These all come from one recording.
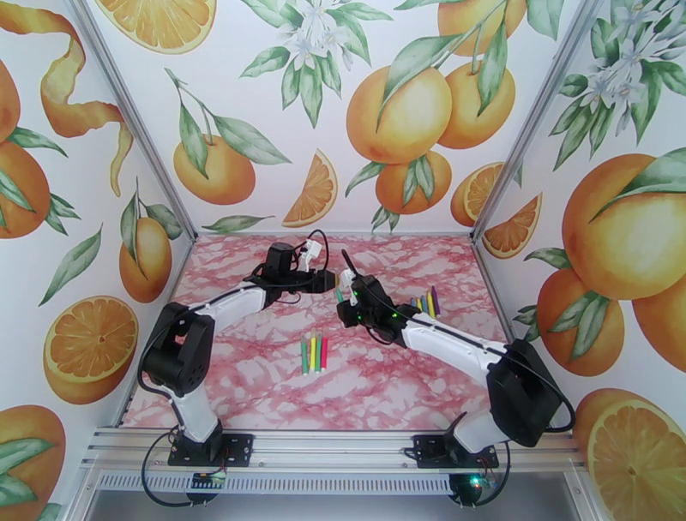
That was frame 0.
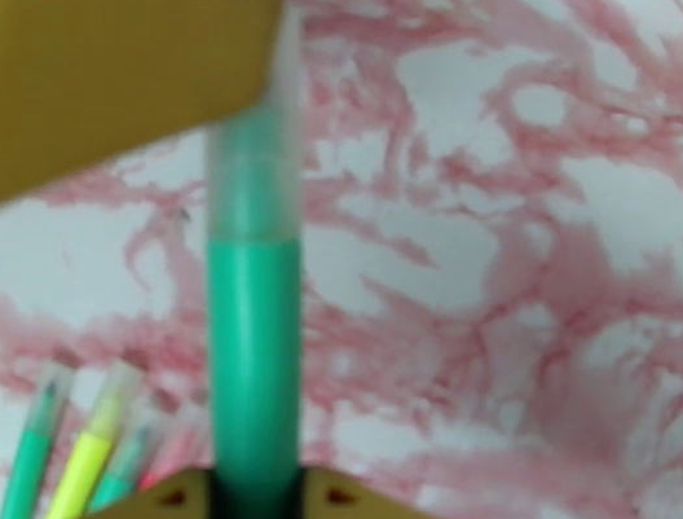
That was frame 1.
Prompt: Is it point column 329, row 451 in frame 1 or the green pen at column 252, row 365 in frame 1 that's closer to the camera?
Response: The green pen at column 252, row 365 in frame 1.

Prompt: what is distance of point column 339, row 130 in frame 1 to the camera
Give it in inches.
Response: 9.7 inches.

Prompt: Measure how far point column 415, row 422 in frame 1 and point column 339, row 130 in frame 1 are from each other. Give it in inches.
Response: 5.3 inches.

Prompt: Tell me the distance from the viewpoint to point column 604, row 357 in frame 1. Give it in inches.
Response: 8.3 inches.

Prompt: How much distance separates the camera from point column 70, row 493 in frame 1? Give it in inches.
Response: 7.8 inches.

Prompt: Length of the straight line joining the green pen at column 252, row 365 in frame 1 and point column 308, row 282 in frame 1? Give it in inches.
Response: 6.0 inches.

